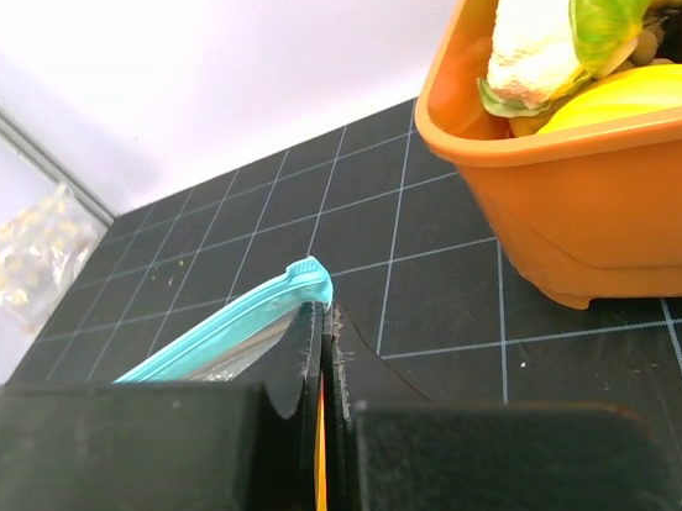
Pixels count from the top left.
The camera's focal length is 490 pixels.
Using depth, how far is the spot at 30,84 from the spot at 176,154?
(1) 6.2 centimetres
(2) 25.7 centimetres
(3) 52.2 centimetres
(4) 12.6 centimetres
2
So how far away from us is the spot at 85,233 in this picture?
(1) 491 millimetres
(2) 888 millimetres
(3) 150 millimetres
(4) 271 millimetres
2
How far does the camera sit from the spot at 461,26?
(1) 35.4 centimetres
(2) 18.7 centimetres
1
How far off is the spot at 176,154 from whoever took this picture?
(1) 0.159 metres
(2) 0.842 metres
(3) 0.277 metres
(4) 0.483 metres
2
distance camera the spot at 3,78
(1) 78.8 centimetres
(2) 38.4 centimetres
1
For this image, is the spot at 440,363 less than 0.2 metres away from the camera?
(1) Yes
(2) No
2
